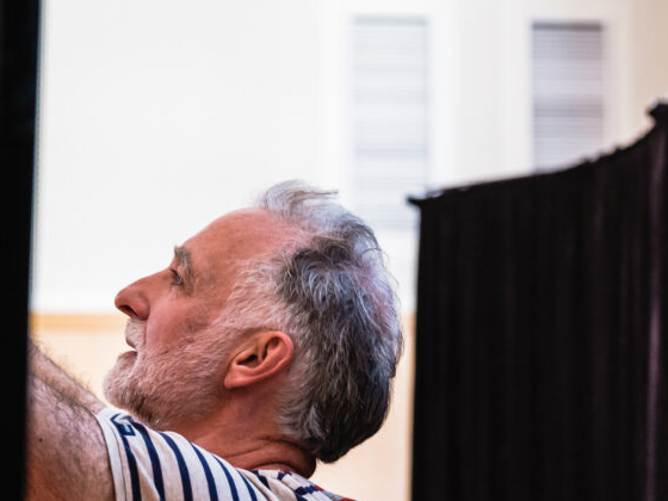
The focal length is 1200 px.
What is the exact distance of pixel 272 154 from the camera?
175 inches

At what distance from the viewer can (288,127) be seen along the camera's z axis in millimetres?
4464

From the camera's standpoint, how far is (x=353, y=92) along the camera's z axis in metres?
4.53

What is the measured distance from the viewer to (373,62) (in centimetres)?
455

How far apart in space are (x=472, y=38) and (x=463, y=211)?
4.42 ft

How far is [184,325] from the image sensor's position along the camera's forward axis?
152cm

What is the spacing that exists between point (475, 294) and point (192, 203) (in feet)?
4.50

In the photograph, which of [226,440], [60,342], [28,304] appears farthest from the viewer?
[60,342]

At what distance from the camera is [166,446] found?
1061mm

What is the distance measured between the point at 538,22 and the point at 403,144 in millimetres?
712

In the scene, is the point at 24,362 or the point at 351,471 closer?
the point at 24,362

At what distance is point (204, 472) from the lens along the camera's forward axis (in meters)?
1.10

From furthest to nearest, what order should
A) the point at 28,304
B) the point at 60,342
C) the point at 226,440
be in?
the point at 60,342 > the point at 226,440 > the point at 28,304

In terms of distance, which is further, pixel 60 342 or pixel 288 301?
pixel 60 342

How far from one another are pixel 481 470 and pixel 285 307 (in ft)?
6.41

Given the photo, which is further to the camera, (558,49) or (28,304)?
(558,49)

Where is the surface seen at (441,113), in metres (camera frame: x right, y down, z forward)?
(0.41, -0.51, 4.55)

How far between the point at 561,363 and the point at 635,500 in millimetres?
424

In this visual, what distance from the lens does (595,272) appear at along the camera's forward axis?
2.91 m

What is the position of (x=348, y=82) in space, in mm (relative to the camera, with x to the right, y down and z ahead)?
(55, -628, 4516)

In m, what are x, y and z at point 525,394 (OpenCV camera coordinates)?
(0.50, 0.38, 3.19)

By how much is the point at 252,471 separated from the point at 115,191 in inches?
123

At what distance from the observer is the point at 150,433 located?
42.0 inches
